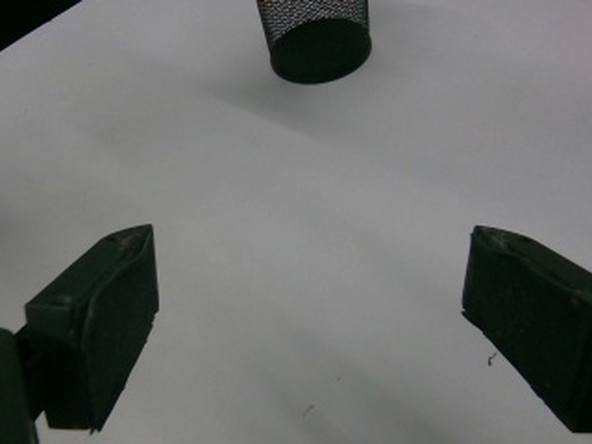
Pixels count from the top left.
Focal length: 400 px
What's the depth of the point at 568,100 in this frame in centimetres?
about 25.5 cm
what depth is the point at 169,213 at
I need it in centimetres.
about 26.3 cm
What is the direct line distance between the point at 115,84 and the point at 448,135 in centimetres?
about 29.5 cm
